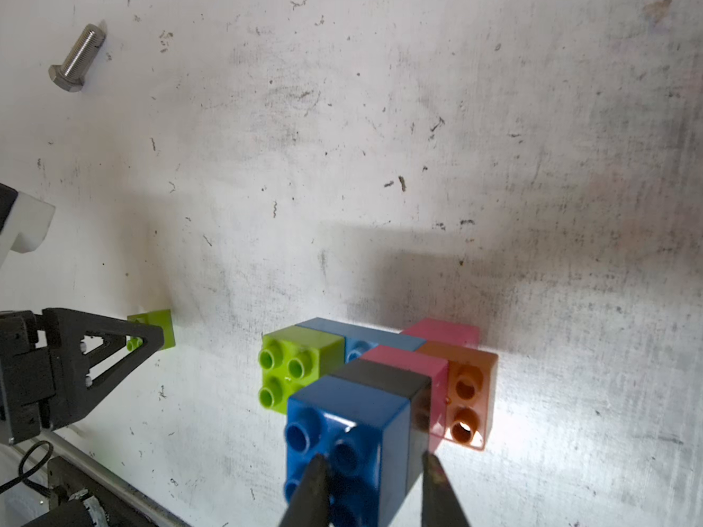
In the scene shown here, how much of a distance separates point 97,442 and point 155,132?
304mm

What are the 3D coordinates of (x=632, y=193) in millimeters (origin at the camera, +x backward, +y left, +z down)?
(-151, -126, -29)

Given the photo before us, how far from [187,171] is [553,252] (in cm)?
27.2

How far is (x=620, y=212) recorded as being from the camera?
0.153 m

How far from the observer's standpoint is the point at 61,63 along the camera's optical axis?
39.6 cm

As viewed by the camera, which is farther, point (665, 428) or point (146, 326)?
point (146, 326)

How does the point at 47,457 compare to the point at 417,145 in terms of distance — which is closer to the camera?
the point at 417,145

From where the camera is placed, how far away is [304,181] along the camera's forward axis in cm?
24.1

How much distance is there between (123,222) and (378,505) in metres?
0.347

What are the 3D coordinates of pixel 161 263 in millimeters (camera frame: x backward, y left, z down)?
(-319, 162, 0)

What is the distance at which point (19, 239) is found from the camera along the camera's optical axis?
266 millimetres

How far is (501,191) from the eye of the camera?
0.179 meters

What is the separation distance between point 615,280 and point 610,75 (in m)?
0.086

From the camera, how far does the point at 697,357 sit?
141 millimetres

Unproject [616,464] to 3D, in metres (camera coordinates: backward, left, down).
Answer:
(-0.156, -0.126, 0.089)

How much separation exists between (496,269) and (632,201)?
0.064 m

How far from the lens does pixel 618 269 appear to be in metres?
0.154

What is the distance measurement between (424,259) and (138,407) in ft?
1.018

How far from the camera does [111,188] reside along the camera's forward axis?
354mm

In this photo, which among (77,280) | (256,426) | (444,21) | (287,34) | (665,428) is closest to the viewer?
(665,428)

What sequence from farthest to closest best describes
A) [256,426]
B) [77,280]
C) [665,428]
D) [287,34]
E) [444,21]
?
[77,280], [256,426], [287,34], [444,21], [665,428]

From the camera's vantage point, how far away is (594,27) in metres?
0.157

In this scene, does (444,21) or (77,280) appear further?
(77,280)
